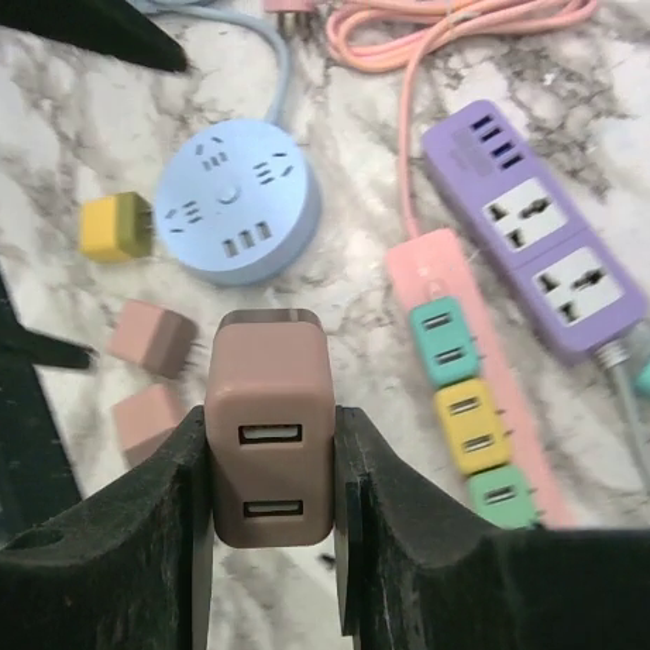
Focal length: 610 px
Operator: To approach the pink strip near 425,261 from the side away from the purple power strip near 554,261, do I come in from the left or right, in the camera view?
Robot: left
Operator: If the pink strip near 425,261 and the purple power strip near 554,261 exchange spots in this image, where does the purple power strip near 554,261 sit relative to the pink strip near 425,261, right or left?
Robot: left
